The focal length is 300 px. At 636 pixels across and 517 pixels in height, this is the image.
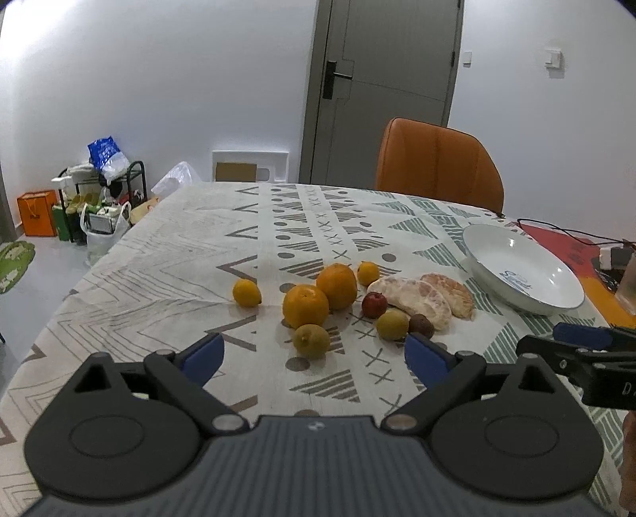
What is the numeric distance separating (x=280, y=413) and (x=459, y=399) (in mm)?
139

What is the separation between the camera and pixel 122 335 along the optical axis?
20.8 cm

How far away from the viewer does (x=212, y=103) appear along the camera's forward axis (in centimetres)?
144.2

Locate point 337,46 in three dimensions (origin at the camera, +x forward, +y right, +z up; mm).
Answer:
(1326, 120, 1232)

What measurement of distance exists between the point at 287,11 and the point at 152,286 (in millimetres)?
1703

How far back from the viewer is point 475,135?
1343 millimetres

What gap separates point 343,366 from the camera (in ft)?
0.721

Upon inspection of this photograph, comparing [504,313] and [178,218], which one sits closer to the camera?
[504,313]

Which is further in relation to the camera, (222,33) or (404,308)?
(222,33)

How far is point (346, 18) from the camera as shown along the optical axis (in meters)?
1.230

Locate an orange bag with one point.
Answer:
(37, 213)

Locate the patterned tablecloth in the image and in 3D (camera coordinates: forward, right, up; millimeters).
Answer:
[179, 247], at (326, -162, 22)

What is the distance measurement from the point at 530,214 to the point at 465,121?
0.745 m

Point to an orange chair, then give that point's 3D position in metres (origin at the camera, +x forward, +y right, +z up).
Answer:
(437, 163), at (0.836, 0.383, 0.320)

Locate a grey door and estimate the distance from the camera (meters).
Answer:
[382, 88], 1.476 meters

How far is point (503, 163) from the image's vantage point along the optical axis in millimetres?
1156

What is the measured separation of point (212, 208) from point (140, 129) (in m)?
1.554

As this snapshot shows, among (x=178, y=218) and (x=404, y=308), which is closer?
(x=404, y=308)

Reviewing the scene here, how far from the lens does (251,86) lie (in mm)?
1422

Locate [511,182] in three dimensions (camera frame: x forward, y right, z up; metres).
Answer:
(1.112, 0.906, 0.384)

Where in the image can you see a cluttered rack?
[99, 187]

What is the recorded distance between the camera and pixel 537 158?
0.927m
